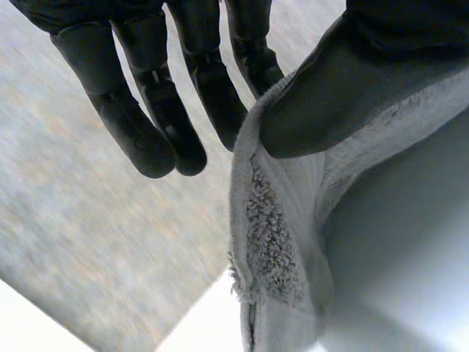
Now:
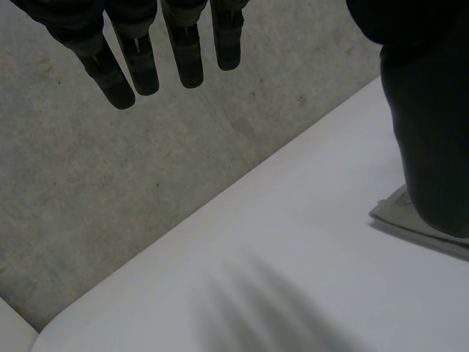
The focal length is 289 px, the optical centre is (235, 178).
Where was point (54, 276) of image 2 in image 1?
[138, 320]
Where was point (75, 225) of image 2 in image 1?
[147, 266]
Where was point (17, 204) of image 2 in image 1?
[91, 255]
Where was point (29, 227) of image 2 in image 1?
[106, 276]
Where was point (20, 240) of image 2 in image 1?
[100, 290]
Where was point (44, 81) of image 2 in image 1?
[92, 132]
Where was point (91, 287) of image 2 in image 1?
[175, 325]
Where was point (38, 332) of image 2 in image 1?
out of view
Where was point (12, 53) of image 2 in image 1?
[61, 113]
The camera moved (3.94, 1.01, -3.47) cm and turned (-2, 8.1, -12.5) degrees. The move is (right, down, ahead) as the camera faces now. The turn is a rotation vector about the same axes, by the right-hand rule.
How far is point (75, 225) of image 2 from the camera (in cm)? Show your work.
Same point in image 1: (147, 266)
Lens distortion: small
With the camera's turn undone = (147, 266) rotated by (2, -8.1, 12.5) degrees = (84, 233)
Disparity in x = 84 − 75 = 9 px, too small to triangulate
Depth ≈ 58.4 cm
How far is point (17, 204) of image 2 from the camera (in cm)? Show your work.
Same point in image 1: (91, 255)
Lens distortion: small
With the camera's turn undone = (91, 255) rotated by (2, -8.1, 12.5) degrees = (23, 211)
Disparity in y = 211 − 204 = 7 px, too small to triangulate
Depth ≈ 54.7 cm
